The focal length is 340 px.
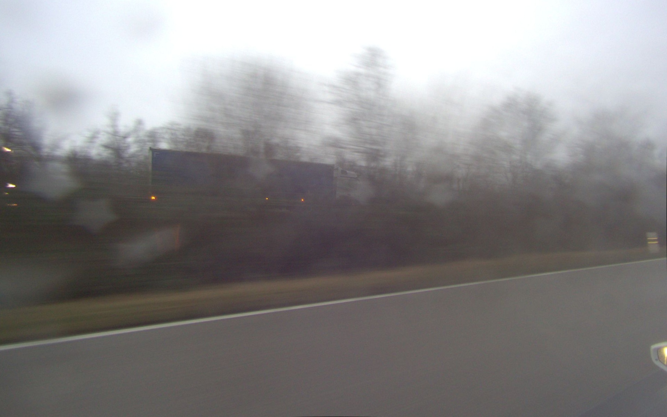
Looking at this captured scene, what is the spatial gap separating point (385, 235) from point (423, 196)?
329 centimetres

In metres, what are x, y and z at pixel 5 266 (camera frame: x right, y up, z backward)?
(-6.36, -1.03, -6.57)

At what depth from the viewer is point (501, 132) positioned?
14.6 metres

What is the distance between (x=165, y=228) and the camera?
9.38m

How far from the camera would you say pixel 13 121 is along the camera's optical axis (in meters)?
7.94

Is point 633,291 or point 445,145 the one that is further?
point 445,145

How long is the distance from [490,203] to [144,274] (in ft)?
43.2

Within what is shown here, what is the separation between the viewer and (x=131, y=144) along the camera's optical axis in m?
21.3

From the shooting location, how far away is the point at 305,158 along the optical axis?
10.9 meters

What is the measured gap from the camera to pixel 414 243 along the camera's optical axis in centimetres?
1175

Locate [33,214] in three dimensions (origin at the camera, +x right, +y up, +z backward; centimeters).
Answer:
(-655, -7, -742)

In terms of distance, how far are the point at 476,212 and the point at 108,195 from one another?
1250 centimetres

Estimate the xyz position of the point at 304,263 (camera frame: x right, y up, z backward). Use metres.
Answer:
(-1.08, -1.76, -11.86)

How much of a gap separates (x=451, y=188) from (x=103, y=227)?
11.8 metres

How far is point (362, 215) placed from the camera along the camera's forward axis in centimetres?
1104

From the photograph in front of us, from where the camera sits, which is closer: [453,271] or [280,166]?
[453,271]

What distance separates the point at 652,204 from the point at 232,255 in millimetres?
29694

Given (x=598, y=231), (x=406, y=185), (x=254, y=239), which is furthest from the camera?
(x=598, y=231)

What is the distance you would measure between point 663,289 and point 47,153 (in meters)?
15.7

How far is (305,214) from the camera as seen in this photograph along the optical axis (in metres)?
10.4

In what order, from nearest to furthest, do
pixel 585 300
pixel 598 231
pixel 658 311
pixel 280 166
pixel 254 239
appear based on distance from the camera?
pixel 658 311 < pixel 585 300 < pixel 254 239 < pixel 280 166 < pixel 598 231

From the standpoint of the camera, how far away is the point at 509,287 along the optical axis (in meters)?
6.86

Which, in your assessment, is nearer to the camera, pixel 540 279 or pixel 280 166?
pixel 540 279
